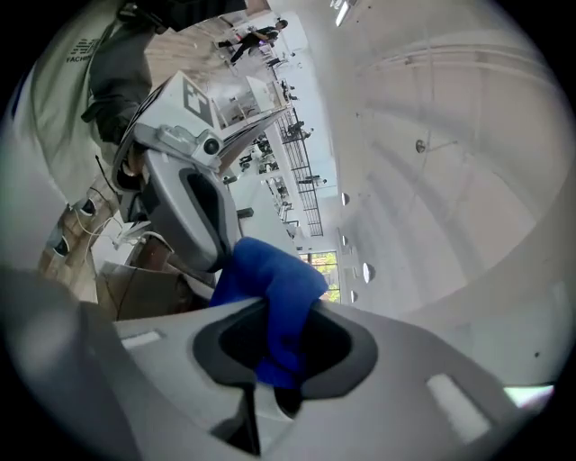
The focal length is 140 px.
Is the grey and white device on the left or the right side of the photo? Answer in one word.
Left
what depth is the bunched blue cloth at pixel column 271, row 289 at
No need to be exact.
~9 centimeters.
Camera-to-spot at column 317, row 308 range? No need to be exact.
~8 centimeters.
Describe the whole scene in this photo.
A wide, round fisheye view shows a gripper in the foreground with something soft and blue at its jaws. A grey and white device and a person in light clothing with dark sleeves are at the left. Behind them is a large bright room with a wooden floor, a white ceiling and a window in the distance.
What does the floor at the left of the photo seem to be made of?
The floor seems to be made of wood.
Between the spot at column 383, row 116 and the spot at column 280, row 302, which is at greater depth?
The spot at column 383, row 116.
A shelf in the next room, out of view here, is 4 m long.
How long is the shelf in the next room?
4 m long
